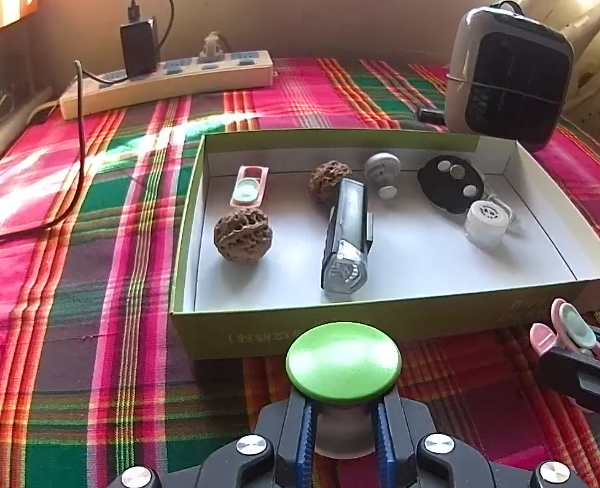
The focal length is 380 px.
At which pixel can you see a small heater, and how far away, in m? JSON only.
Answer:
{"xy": [511, 85], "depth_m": 0.276}

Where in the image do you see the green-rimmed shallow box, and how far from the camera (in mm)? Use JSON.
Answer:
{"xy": [280, 334], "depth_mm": 153}

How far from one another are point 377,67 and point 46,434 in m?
0.55

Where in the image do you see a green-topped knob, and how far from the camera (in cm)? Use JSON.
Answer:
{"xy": [343, 362], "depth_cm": 10.3}

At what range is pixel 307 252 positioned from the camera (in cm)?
21.3

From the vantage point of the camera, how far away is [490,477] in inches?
2.32

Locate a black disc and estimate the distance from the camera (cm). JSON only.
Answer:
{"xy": [451, 183], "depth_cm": 24.0}

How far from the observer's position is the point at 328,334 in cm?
11.4

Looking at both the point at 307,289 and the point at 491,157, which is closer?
the point at 307,289

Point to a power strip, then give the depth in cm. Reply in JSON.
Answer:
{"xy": [170, 82], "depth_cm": 37.7}

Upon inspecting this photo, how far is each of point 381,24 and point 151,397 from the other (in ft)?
1.91

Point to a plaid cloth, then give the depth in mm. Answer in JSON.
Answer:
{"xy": [35, 324], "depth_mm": 173}

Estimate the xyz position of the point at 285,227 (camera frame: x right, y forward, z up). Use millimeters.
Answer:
(-9, 227, 10)

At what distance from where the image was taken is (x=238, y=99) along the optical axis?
0.38 meters

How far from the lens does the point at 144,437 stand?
136mm

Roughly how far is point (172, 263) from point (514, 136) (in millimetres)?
311

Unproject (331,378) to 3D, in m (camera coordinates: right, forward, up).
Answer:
(0.008, 0.097, -0.036)

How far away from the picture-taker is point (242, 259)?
0.641 feet

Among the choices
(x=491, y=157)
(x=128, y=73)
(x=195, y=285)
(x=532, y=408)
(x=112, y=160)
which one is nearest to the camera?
(x=532, y=408)

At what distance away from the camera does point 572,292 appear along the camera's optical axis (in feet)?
0.53

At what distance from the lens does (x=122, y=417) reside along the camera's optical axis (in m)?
0.14

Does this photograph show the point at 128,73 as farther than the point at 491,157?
Yes

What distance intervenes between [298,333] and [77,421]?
11.2 centimetres
